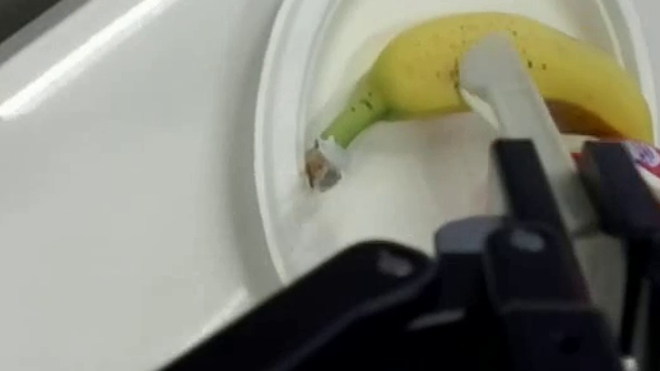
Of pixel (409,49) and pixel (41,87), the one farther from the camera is pixel (409,49).
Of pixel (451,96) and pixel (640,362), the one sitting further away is pixel (451,96).
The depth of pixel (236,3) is 345 millimeters.
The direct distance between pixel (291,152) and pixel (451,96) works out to 73 millimeters.
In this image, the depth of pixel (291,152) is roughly 346 millimeters.
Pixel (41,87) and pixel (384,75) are 130 millimeters apart.
